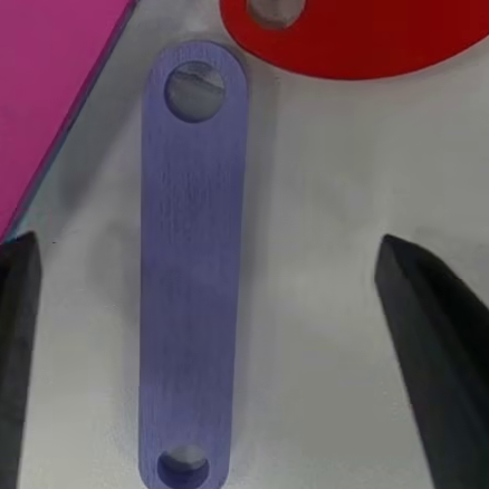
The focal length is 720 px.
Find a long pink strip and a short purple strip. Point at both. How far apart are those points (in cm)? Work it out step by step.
Long pink strip: at (26, 88), depth: about 11.9 cm
Short purple strip: at (190, 277), depth: about 13.2 cm
Offset across the image: about 4.2 cm
Depth offset = 13.2 - 11.9 = 1.3 cm
Total distance = sqrt(offset across the image^2 + depth offset^2) = sqrt(4.2^2 + 1.3^2) = 4.4 cm
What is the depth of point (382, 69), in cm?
11.7
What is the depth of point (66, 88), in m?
0.12
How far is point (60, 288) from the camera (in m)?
0.14
